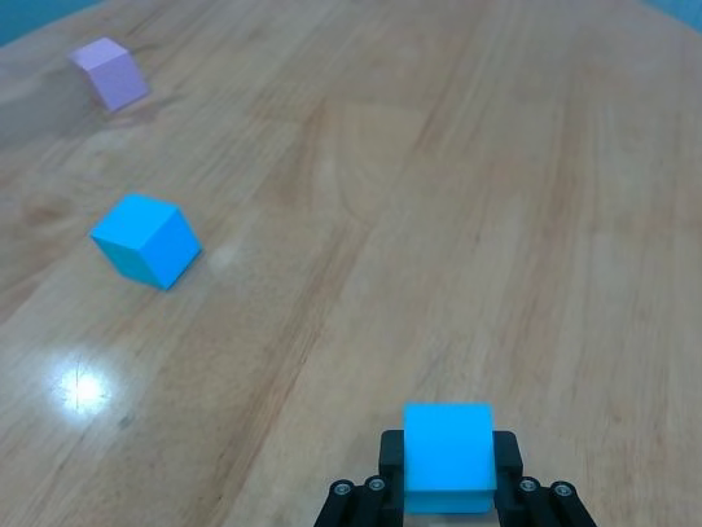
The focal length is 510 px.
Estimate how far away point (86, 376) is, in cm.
22.8
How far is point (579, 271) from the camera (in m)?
0.250
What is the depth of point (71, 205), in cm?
29.5
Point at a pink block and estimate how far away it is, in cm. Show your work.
Pixel: (108, 64)
Edges: (93, 85), (131, 57)
Apparent size = sqrt((131 - 93)**2 + (85 - 57)**2) = 47 px
Real size ~ 3.0 cm
Distance from the camera = focal length * real size / apparent size = 510 * 3.0 / 47 = 32.6 cm
